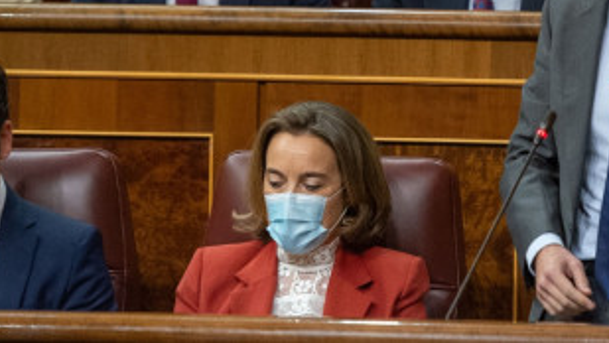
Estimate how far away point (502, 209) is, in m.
10.116
